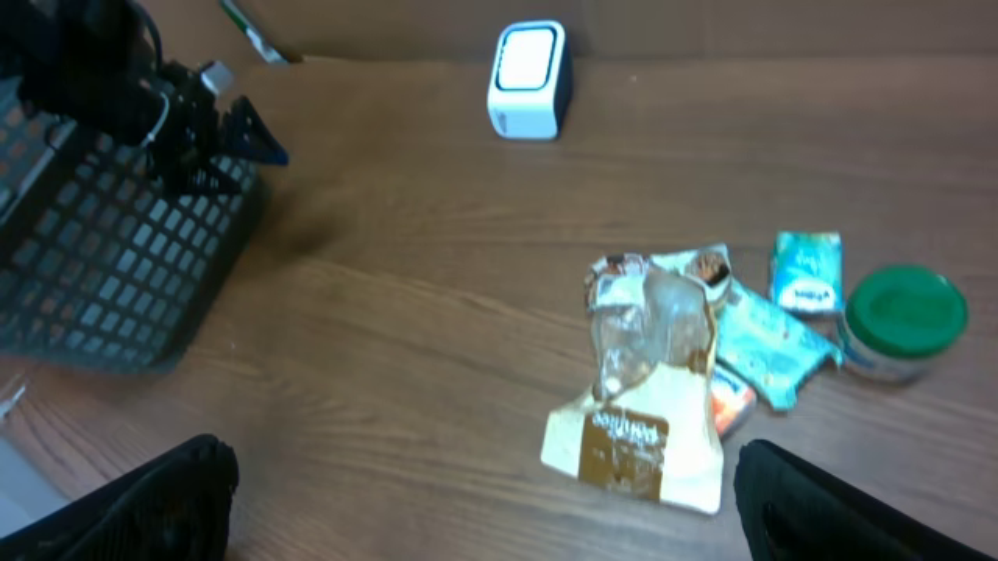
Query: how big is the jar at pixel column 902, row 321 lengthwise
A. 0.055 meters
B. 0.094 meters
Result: B. 0.094 meters
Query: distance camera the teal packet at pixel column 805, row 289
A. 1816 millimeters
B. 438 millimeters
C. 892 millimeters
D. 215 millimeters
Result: B. 438 millimeters
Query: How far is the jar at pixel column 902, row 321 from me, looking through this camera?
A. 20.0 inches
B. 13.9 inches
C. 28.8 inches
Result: B. 13.9 inches
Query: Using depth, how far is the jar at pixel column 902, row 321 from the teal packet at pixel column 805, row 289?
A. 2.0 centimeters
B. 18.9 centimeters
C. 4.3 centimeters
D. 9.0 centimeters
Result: D. 9.0 centimeters
